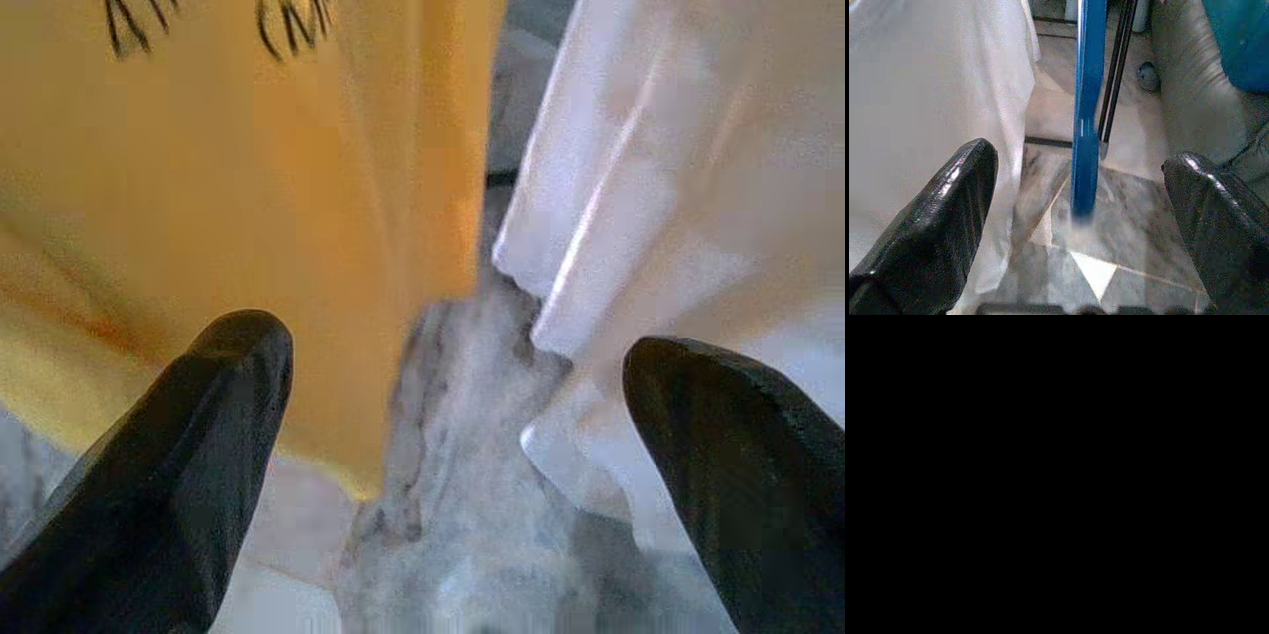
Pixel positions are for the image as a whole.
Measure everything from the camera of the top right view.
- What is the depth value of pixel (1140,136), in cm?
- About 96.8 centimeters.
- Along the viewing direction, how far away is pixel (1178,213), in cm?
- I'd estimate 9.1 centimeters.
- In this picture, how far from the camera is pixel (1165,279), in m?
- Depth: 0.718 meters.
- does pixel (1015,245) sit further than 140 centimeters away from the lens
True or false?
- False
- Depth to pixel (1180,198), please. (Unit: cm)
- I'd estimate 9.0 centimeters.
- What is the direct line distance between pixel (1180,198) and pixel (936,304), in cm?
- About 7.8 centimeters, straight-line.
